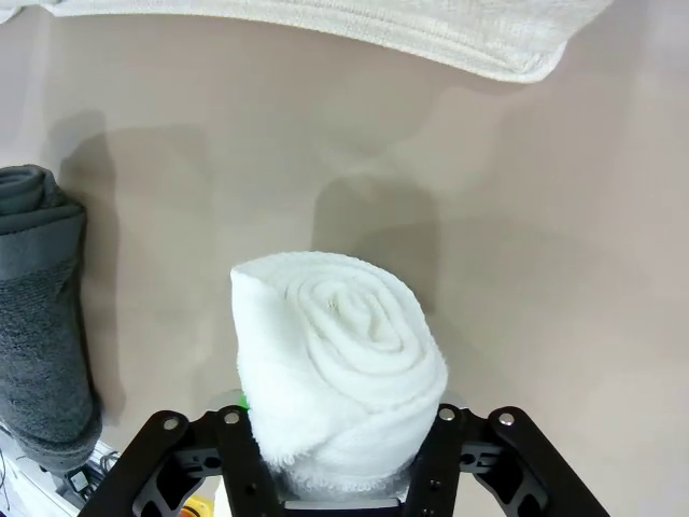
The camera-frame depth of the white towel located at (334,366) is 9.4 centimeters.
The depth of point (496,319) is 15.7 centimeters.
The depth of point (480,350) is 16.3 centimeters.
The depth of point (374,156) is 14.6 centimeters.
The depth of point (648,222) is 12.8 centimeters.
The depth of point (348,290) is 11.4 centimeters.
